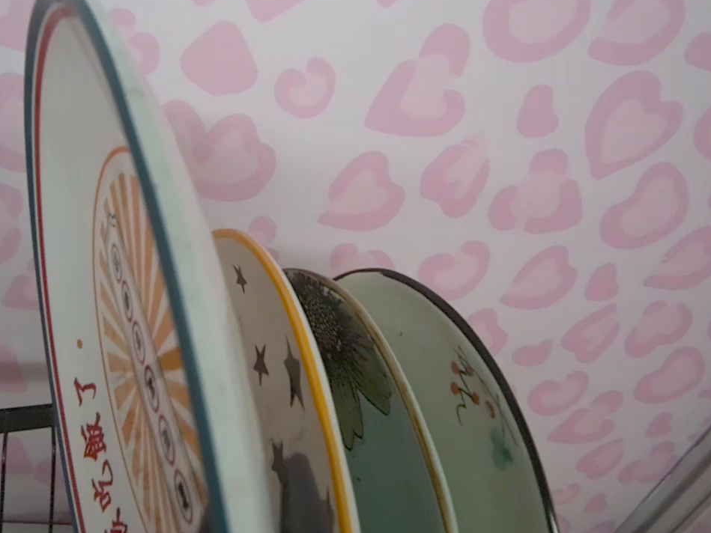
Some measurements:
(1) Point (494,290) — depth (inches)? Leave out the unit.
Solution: 18.2
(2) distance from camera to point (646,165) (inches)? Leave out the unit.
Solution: 16.9
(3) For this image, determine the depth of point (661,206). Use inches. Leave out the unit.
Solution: 18.0
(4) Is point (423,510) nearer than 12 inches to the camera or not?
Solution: yes
